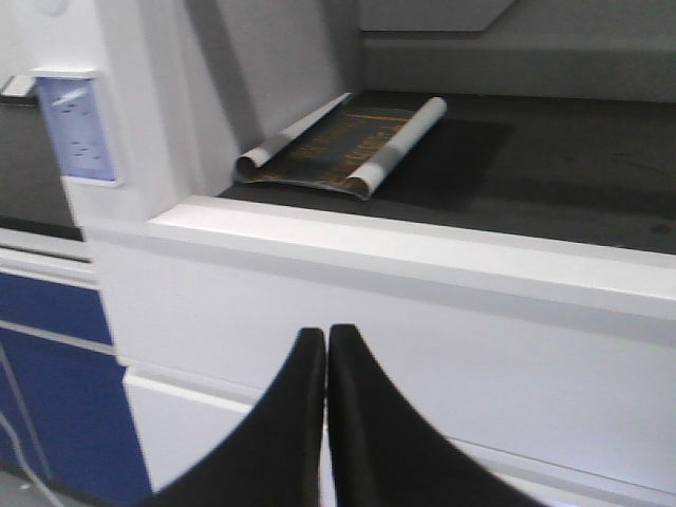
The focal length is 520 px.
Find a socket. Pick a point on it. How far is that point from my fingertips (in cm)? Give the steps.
Where the fingertips would meet: pixel (328, 360), depth ≈ 12.0 cm
Socket: pixel (69, 106), depth ≈ 50.0 cm
Ahead = object depth - fingertip depth = 50.0 - 12.0 = 38.0 cm
Right of the fingertips ≈ -24.6 cm
Down from the fingertips ≈ -14.7 cm
Distance = √(ahead² + right² + down²) = √(38.0² + (-24.6)² + (-14.7)²) = 47.6 cm
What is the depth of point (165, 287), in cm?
59.7
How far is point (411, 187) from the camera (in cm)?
67.8
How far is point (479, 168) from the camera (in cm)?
74.0
